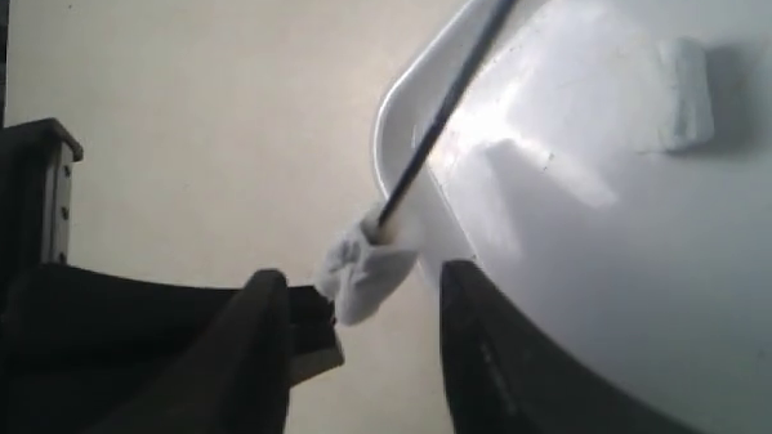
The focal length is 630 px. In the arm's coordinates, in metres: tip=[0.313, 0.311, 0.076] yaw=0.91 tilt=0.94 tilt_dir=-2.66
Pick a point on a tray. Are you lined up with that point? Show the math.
Tray: at (619, 247)
Going straight down, the gripper lands at: (616, 263)
Gap right in the picture ≈ 0.001 m
Gap up in the picture ≈ 0.004 m
Picture right, in the arm's axes = (cos(yaw), sin(yaw)) = (cos(0.91), sin(0.91)) = (0.614, 0.790)
Picture up, in the arm's axes = (-sin(yaw), cos(yaw)) = (-0.790, 0.614)
Move = gap right × picture right + gap up × picture up = 0.001 × (0.614, 0.790) + 0.004 × (-0.790, 0.614) = (-0.003, 0.003) m
Target = tip + move = (0.313, 0.311) + (-0.003, 0.003) = (0.310, 0.314) m
Length of the move = √((-0.003)² + 0.003²) = 0.004 m
Lined up (within 0.02 m)? 0.004 < 0.02, so yes
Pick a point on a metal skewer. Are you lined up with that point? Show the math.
Metal skewer: at (473, 57)
Going straight down, the gripper lands at: (616, 263)
Gap right in the picture ≈ -0.053 m
Gap up in the picture ≈ 0.061 m
Picture right, in the arm's axes = (cos(yaw), sin(yaw)) = (cos(0.91), sin(0.91)) = (0.614, 0.790)
Picture up, in the arm's axes = (-sin(yaw), cos(yaw)) = (-0.790, 0.614)
Move = gap right × picture right + gap up × picture up = -0.053 × (0.614, 0.790) + 0.061 × (-0.790, 0.614) = (-0.081, -0.004) m
Target = tip + move = (0.313, 0.311) + (-0.081, -0.004) = (0.232, 0.307) m
Length of the move = √((-0.081)² + (-0.004)²) = 0.081 m
Lined up (within 0.02 m)? 0.081 ≥ 0.02, so no
